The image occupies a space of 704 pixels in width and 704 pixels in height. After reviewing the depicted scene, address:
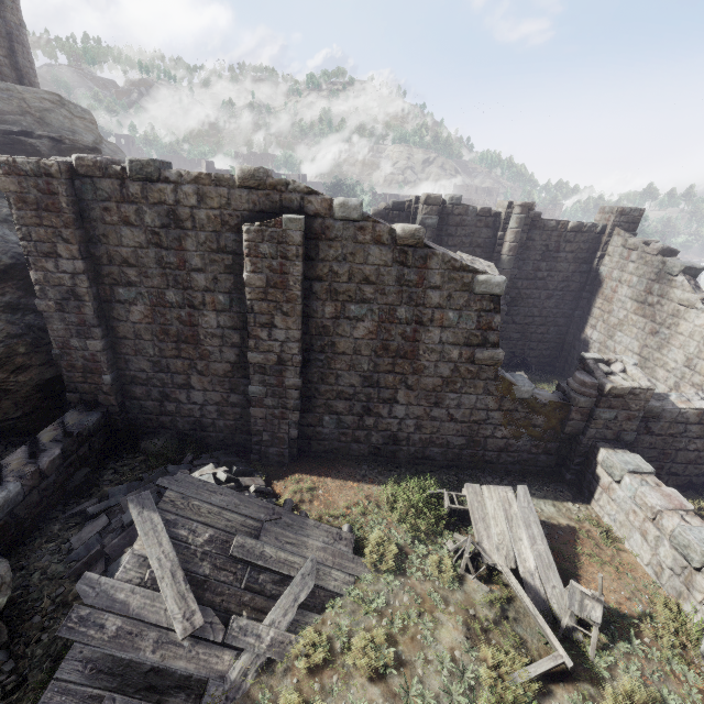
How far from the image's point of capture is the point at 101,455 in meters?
9.57

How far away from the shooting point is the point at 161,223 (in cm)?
798

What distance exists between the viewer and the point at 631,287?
49.5 ft

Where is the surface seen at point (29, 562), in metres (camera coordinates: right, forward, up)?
(-6.27, 6.84, -4.09)

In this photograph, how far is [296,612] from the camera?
20.6ft

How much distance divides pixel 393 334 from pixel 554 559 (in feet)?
20.9

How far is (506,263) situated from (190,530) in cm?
1650

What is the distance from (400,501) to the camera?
859 centimetres

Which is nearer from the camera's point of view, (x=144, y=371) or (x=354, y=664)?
(x=354, y=664)

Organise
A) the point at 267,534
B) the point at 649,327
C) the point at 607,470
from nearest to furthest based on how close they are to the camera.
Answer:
the point at 267,534, the point at 607,470, the point at 649,327

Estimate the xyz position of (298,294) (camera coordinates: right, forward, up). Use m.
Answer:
(-1.25, 8.22, 1.35)

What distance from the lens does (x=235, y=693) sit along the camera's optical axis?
5.26 meters

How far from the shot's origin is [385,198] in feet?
251

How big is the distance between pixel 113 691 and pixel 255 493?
409cm

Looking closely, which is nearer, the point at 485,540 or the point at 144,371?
the point at 485,540

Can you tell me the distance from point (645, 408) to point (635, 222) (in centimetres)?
1142

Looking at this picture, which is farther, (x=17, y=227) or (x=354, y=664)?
(x=17, y=227)

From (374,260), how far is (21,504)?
9.07 m

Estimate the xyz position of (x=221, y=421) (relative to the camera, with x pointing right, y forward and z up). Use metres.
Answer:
(-3.79, 10.24, -2.03)

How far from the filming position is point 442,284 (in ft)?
27.9

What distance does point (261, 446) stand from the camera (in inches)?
398

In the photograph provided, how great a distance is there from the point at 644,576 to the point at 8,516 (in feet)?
43.9

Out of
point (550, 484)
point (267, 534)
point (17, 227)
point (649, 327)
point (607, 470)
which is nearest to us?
point (267, 534)
